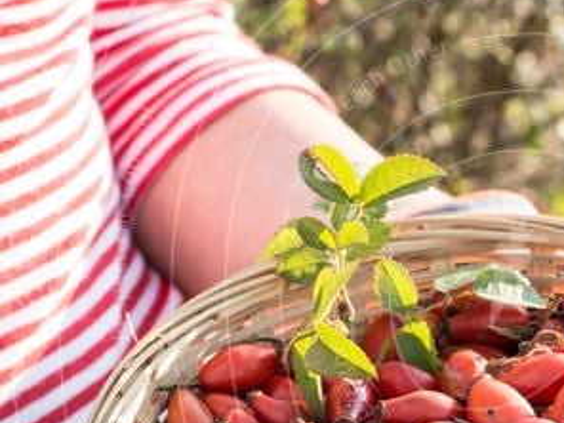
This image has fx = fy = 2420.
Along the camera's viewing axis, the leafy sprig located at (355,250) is 27.3 in out.
